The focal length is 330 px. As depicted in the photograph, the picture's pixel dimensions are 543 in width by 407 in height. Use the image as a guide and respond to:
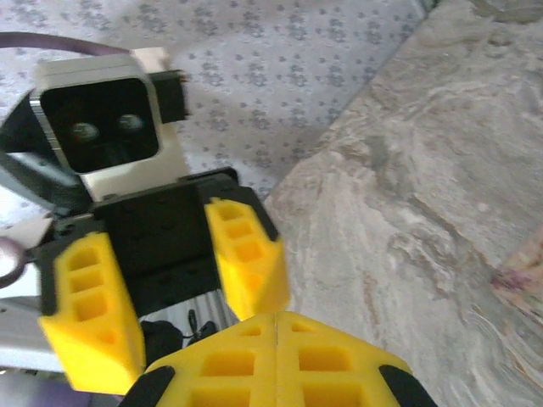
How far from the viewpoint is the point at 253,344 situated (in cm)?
7.2

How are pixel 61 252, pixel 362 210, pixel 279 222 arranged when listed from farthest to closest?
pixel 279 222, pixel 362 210, pixel 61 252

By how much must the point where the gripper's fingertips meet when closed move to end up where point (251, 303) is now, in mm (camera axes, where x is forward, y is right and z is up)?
(33, -9, -3)

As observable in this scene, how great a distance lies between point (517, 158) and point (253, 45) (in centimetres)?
46.6

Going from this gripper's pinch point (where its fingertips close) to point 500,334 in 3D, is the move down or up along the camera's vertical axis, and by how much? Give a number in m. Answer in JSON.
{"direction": "down", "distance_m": 0.081}

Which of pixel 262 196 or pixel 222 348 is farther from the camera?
pixel 262 196

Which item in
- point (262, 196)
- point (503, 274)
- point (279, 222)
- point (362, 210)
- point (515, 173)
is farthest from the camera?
point (262, 196)

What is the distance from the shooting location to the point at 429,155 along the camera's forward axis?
45.2 centimetres

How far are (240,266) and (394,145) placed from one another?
1.444 feet

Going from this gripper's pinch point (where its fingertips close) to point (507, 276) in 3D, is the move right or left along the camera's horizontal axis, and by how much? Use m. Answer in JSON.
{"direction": "right", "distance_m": 0.167}

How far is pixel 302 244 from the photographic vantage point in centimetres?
53.5

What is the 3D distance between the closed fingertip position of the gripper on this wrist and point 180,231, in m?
0.095

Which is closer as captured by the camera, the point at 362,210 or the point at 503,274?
the point at 503,274

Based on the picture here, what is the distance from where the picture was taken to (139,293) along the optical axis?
0.527 ft

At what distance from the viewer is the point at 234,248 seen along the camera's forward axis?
0.460 feet

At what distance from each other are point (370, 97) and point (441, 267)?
0.374 metres

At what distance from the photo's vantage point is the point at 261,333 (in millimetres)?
79

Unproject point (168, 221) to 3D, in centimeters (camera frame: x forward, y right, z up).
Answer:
(16.9, -5.4, -1.0)

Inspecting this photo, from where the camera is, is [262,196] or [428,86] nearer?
[428,86]

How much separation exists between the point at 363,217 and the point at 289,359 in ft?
1.408

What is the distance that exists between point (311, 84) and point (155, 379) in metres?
0.690

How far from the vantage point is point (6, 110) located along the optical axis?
533mm

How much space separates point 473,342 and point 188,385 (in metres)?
0.330

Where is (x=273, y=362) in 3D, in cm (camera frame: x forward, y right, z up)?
(6.5, 0.0, -3.2)

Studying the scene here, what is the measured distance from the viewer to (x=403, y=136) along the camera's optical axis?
1.662ft

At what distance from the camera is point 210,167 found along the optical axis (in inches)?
26.91

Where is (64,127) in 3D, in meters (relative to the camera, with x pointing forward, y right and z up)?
(0.140, -0.089, 0.032)
